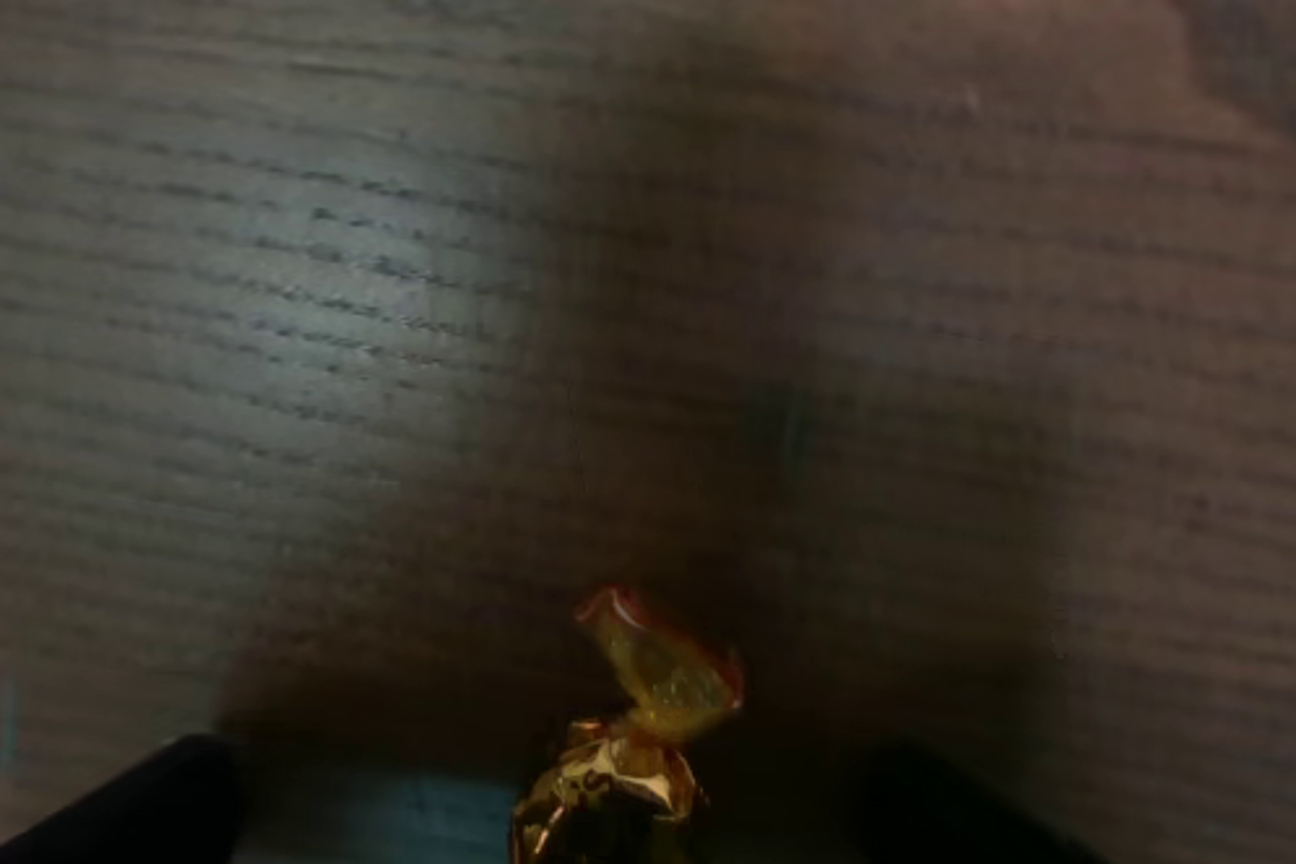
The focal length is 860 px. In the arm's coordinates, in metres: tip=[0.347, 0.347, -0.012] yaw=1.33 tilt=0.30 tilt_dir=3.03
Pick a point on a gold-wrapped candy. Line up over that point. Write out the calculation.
Gold-wrapped candy: at (607, 831)
Going straight down, the gripper lands at: (565, 738)
Error right in the image: about 0.006 m
Error up in the image: about -0.002 m
Image right, in the arm's axes = (cos(yaw), sin(yaw)) = (cos(1.33), sin(1.33)) = (0.238, 0.971)
Image up, in the arm's axes = (-sin(yaw), cos(yaw)) = (-0.971, 0.238)
Move = error right * image right + error up * image up = 0.006 * (0.238, 0.971) + (-0.002) * (-0.971, 0.238) = (0.003, 0.005) m
New position = tip + move = (0.347, 0.347) + (0.003, 0.005) = (0.350, 0.352) m
Length of the move = sqrt(0.003^2 + 0.005^2) = 0.006 m
Lined up before the move (within 0.02 m)? 0.006 < 0.02, so yes
